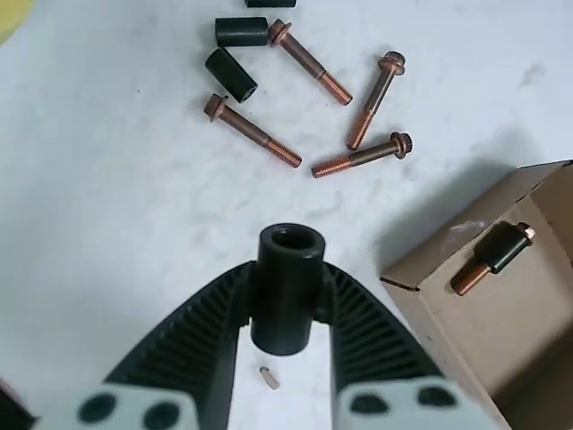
Q1. To grasp the upright sleeve at 287,300, what opening width is needed? Answer in a sentence.
A1. To fit around the upright sleeve at 287,300, the fingers should spread 2.5 cm.

Q2. Work out how long the upright sleeve at 287,300 is. Answer in a sentence.
A2. Measured along its longest side, the upright sleeve at 287,300 is about 4.1 cm.

